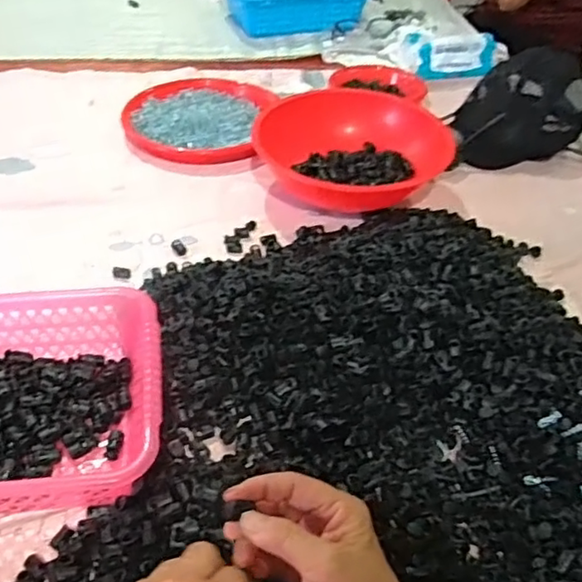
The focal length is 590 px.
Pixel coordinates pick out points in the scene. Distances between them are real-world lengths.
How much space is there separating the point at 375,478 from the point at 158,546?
180mm

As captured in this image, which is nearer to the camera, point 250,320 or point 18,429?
point 18,429

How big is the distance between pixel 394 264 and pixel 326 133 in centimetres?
29.8

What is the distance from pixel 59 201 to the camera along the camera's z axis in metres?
0.783

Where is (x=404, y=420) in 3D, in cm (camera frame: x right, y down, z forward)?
(9.7, 11.6, 52.2)

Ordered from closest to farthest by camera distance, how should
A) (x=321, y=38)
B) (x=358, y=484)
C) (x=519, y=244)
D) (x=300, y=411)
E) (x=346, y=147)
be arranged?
1. (x=358, y=484)
2. (x=300, y=411)
3. (x=519, y=244)
4. (x=346, y=147)
5. (x=321, y=38)

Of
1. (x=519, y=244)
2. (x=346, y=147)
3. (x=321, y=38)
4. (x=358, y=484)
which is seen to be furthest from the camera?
(x=321, y=38)

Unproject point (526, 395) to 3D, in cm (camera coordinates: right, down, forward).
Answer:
(19.9, 9.4, 53.0)

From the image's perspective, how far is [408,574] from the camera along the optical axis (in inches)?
16.25

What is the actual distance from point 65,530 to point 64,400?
126 mm

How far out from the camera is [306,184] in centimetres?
77.2

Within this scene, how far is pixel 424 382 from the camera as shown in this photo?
541mm

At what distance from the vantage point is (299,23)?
132.2 centimetres

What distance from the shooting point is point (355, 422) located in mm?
514

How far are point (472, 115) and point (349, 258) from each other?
17.69 inches

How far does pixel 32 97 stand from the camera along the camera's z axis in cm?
102.6

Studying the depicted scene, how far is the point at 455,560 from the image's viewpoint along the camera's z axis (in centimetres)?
43.8

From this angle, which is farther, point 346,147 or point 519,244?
point 346,147

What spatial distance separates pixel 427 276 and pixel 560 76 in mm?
510

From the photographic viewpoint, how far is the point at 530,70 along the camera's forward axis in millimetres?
989

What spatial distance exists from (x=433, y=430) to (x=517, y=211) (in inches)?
16.41

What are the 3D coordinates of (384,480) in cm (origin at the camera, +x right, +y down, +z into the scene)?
(7.3, 15.4, 47.3)

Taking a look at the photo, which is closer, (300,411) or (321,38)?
(300,411)
